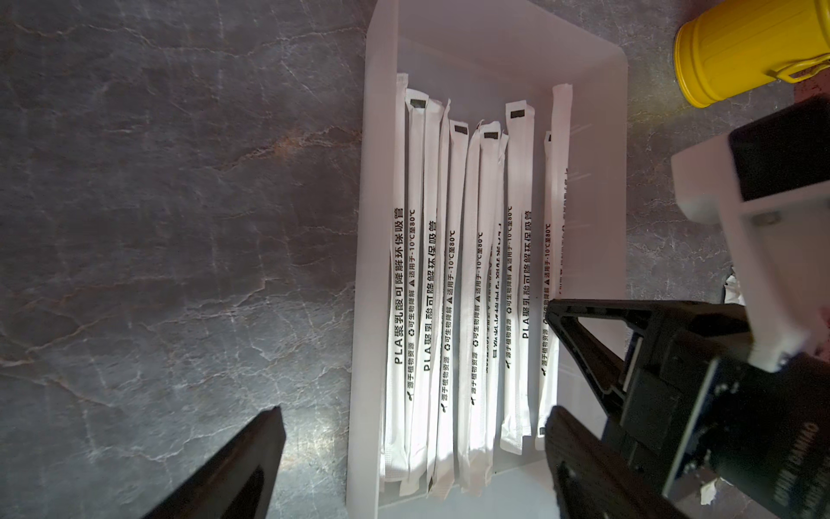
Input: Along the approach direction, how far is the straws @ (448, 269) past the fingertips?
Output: Approximately 11.1 cm
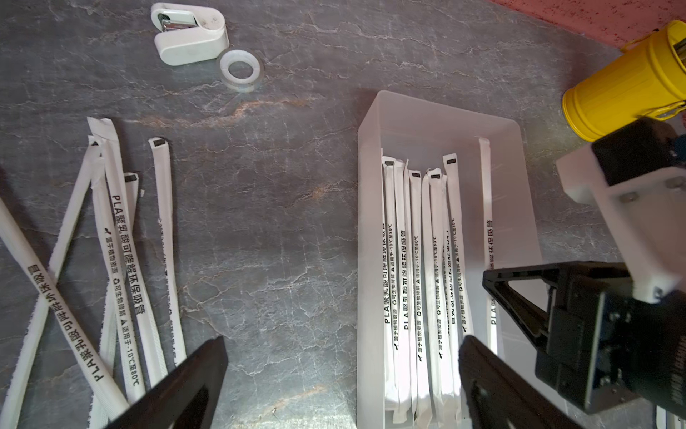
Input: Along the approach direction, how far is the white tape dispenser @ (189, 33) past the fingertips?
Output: Approximately 21.3 cm
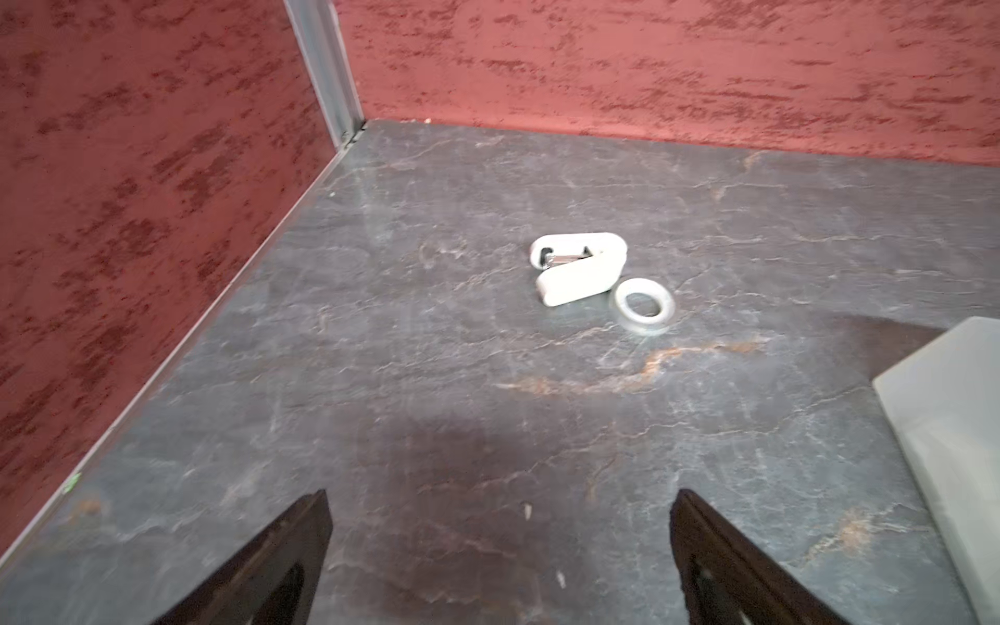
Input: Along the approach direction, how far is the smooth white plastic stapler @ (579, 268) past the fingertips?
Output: Approximately 16.6 cm
